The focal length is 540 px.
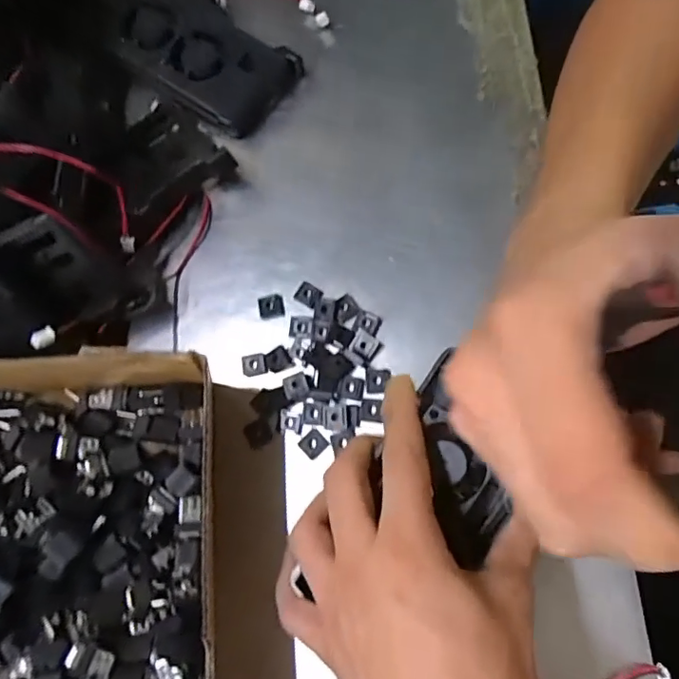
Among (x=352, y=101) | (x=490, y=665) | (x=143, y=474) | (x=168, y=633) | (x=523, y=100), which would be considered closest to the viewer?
(x=490, y=665)

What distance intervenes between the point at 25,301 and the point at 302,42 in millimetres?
252

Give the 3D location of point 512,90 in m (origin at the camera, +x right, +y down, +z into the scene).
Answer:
(0.109, -0.156, 0.327)

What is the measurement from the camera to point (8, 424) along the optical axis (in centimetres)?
28.9

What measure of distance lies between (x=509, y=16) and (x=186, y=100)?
0.216 m

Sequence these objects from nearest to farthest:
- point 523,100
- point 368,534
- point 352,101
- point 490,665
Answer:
point 490,665
point 368,534
point 523,100
point 352,101

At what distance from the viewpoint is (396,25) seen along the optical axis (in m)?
0.357

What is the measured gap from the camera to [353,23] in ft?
1.216

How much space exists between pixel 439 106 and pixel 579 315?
0.258 meters

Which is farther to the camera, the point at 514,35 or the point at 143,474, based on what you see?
the point at 514,35

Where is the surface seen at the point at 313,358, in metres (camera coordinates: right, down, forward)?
(-0.014, 0.011, 0.305)

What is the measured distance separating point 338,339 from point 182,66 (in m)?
0.210

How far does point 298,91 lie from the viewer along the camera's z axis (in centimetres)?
36.1

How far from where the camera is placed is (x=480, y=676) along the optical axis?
6.98 inches

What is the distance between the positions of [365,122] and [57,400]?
0.252 meters

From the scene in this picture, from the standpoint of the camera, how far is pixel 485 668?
17.9 cm

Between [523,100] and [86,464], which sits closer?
[86,464]

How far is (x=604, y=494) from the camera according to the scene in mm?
113

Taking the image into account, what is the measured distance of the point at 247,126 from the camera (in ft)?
1.162

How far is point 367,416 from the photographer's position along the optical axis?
29.4 centimetres

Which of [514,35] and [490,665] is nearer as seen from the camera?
[490,665]

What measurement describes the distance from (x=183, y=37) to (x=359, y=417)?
0.272 meters

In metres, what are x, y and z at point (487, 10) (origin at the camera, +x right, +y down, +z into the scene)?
(0.098, -0.216, 0.343)
